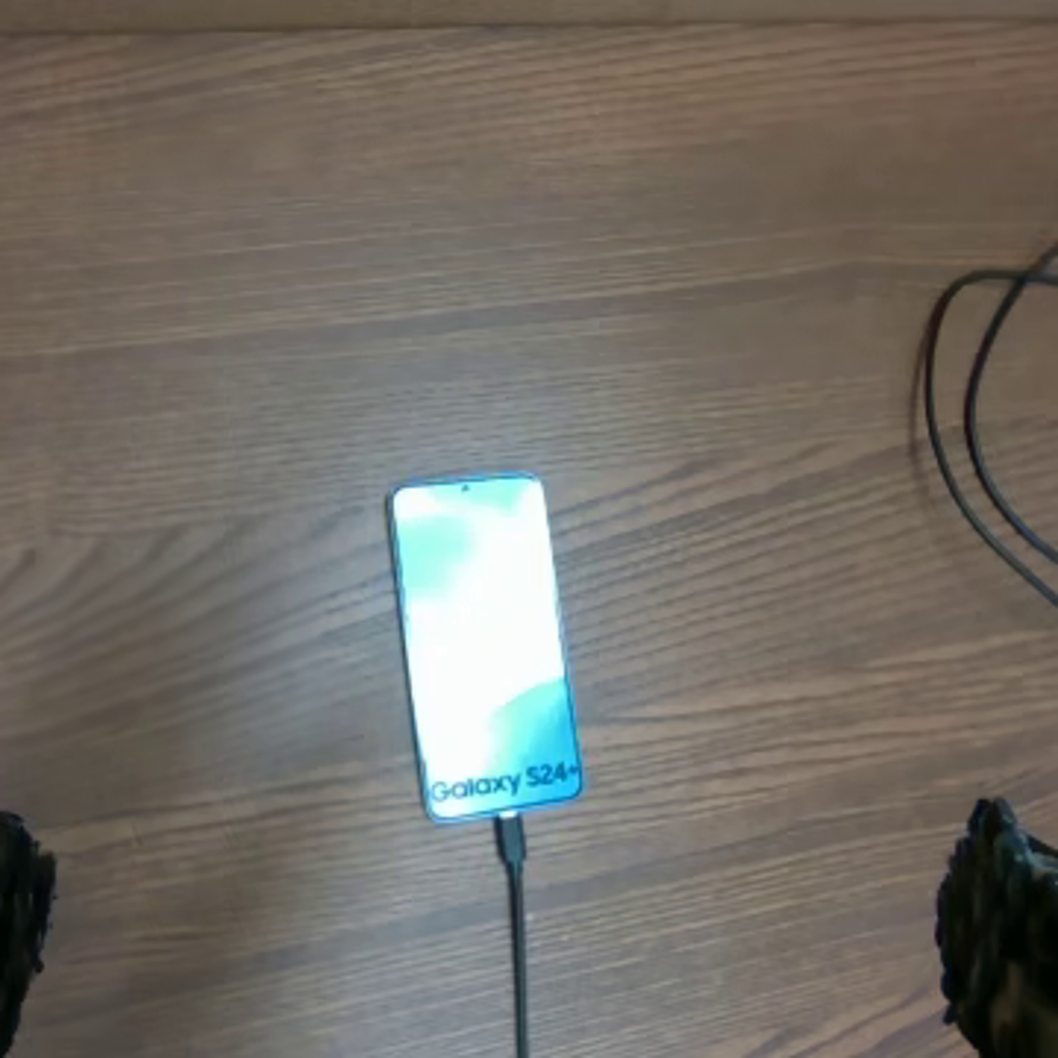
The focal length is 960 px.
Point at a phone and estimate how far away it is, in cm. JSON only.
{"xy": [477, 571], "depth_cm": 45.9}
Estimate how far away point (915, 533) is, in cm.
52.3
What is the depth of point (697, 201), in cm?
53.1
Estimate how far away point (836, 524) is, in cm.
51.3
